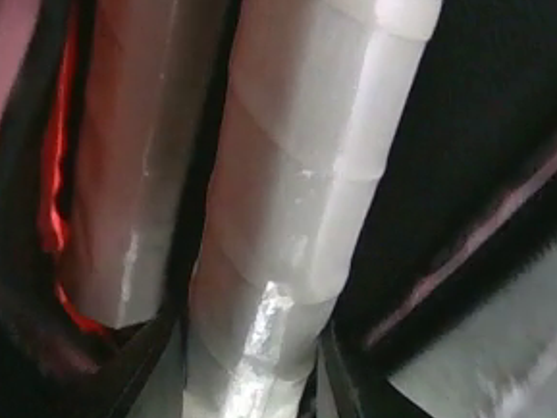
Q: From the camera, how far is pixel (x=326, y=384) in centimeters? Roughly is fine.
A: 11 cm.
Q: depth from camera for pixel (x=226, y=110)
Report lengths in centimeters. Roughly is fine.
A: 11 cm.
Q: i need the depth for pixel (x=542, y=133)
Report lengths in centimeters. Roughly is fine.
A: 11 cm.
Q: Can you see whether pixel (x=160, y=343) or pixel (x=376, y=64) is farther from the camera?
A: Pixel (x=160, y=343).
